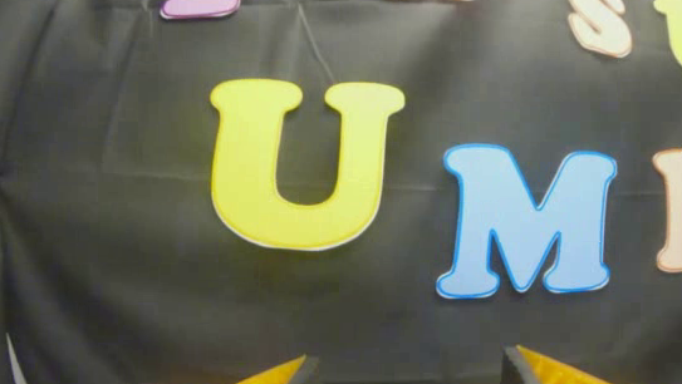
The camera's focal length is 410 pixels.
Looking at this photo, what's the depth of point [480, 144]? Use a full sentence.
Seen from the camera, point [480, 144] lies at a depth of 729 mm.

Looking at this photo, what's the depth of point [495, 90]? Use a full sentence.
Seen from the camera, point [495, 90] lies at a depth of 738 mm.

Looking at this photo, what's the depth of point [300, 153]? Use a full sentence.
Seen from the camera, point [300, 153] lies at a depth of 753 mm.

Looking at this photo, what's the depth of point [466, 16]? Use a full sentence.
Seen from the camera, point [466, 16] lies at a depth of 754 mm.

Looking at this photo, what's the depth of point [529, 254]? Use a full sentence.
Seen from the camera, point [529, 254] lies at a depth of 711 mm.

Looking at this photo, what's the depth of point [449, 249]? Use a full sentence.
Seen from the camera, point [449, 249] lies at a depth of 728 mm.

